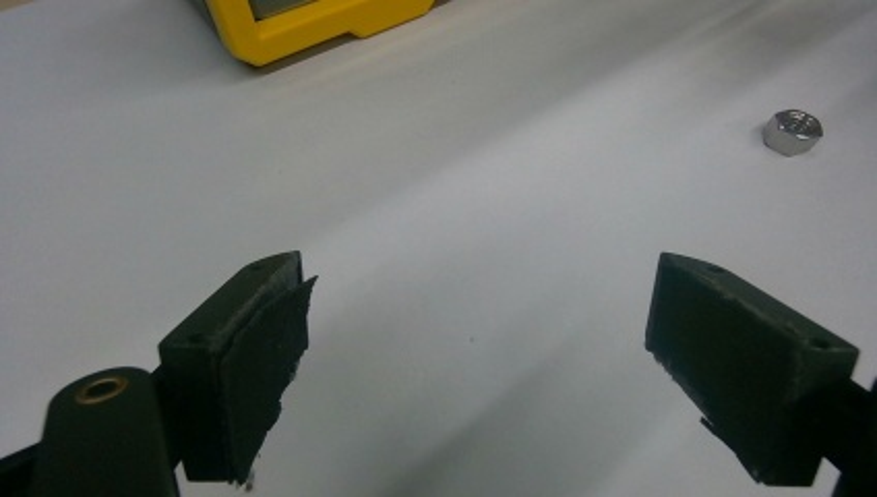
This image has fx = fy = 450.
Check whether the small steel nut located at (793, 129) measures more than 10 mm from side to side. Yes.
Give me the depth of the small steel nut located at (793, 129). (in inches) 8.9 in.
